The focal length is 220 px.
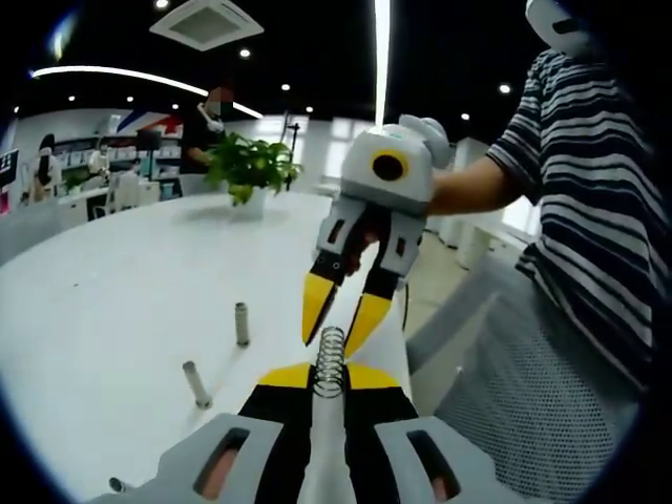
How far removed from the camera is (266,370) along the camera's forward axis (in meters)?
0.211

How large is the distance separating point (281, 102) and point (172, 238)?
16.292 ft

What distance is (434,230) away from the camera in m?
4.952

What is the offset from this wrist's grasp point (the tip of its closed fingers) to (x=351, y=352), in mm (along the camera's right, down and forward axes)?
(8, 2, 21)

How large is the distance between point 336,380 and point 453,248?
4931 millimetres

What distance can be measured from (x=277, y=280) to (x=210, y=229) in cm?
38.6

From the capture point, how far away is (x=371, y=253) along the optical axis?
632mm

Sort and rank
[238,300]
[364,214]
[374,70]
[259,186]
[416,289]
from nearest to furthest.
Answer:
1. [364,214]
2. [238,300]
3. [259,186]
4. [416,289]
5. [374,70]

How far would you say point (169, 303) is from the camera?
0.266 meters

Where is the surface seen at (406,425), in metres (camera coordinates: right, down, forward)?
(0.023, 0.051, 0.052)

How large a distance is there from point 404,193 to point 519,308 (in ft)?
0.572

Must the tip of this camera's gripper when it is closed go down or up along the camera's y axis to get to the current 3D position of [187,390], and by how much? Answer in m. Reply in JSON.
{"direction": "down", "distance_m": 0.069}

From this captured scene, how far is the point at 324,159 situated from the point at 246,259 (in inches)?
177.78

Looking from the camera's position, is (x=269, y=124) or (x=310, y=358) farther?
(x=269, y=124)

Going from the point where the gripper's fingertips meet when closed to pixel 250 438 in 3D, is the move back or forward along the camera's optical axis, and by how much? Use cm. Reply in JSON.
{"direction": "back", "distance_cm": 7.1}

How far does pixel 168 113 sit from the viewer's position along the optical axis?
3168 millimetres

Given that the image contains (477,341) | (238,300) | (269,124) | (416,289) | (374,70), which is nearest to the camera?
(477,341)

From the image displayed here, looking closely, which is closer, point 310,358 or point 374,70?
point 310,358

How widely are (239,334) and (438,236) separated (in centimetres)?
549.6

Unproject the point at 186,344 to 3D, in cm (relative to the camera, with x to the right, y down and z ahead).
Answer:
(-17.5, 10.1, 20.9)

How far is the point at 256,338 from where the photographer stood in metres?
0.253

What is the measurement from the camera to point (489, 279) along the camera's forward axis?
8.75 inches

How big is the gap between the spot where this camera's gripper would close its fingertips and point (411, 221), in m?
0.128

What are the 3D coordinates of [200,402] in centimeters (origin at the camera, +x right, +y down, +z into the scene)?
(-12.1, 12.9, 14.4)

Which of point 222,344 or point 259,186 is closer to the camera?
point 222,344

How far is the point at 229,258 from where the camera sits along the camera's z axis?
1.476ft

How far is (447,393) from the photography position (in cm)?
20.6
